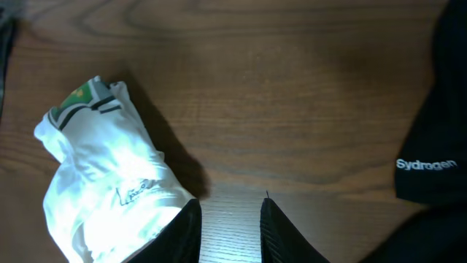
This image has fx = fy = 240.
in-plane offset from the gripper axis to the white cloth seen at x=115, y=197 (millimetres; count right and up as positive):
[-134, -112]
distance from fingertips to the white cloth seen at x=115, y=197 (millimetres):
225
